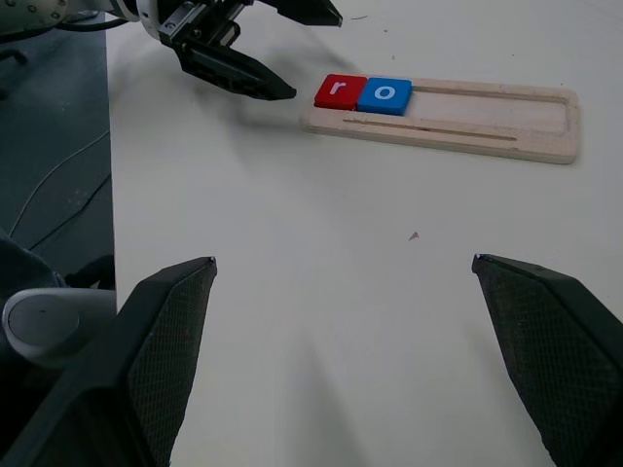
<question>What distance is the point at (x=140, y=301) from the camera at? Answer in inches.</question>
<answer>2.8 in.</answer>
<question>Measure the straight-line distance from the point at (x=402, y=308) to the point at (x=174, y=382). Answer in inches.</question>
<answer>5.2 in.</answer>
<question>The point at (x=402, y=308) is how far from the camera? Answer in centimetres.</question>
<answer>18.3 cm.</answer>
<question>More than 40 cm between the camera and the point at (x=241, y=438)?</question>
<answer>Nope.</answer>
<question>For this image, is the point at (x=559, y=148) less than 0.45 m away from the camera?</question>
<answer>Yep.</answer>
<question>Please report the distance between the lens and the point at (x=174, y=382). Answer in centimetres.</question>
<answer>7.2 cm.</answer>
